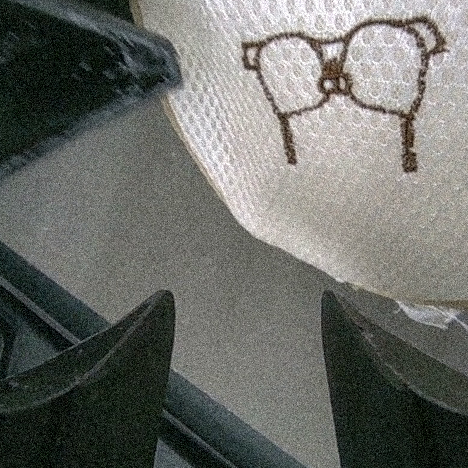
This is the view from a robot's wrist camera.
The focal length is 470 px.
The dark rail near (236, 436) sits 9.6 inches from the camera.
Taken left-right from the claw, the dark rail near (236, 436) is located 0.3 inches to the left.
